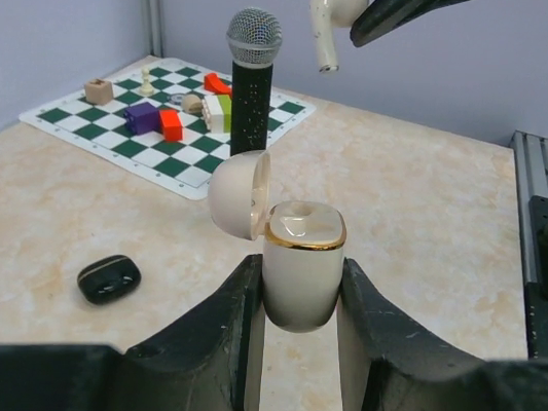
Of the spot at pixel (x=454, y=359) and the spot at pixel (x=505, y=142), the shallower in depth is the spot at pixel (x=454, y=359).
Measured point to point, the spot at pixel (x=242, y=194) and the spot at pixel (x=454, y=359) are sixty-two millimetres apart.
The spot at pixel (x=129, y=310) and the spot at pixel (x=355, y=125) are four hundred eighty-one millimetres apart.
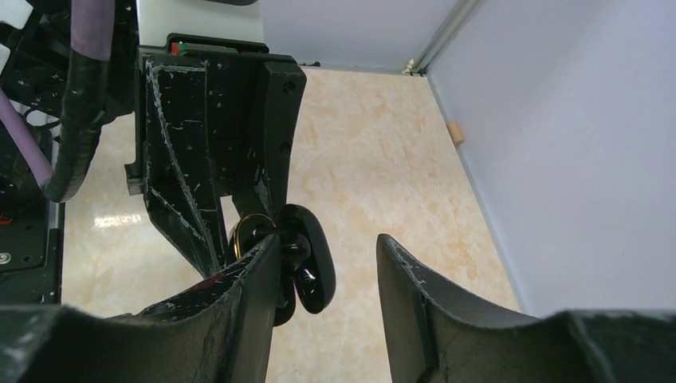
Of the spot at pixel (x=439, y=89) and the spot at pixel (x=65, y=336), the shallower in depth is the spot at pixel (x=65, y=336).
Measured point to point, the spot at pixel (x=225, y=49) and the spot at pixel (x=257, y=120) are thirty-six millimetres apart.
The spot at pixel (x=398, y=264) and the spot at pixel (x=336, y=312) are four hundred forty-three millimetres apart.
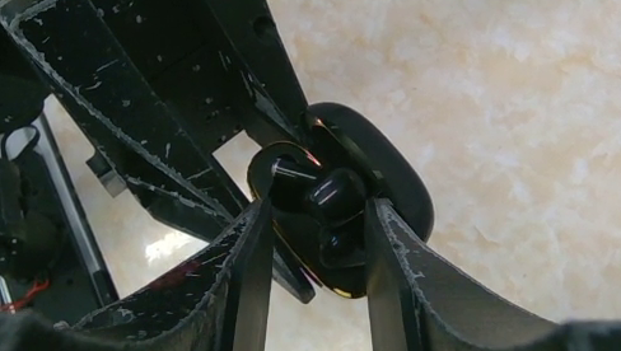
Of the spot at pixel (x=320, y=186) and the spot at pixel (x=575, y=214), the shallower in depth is the spot at pixel (x=320, y=186).
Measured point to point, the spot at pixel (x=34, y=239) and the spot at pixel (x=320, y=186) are four hundred seventeen millimetres apart.
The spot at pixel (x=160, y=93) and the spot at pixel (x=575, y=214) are four hundred two millimetres apart.
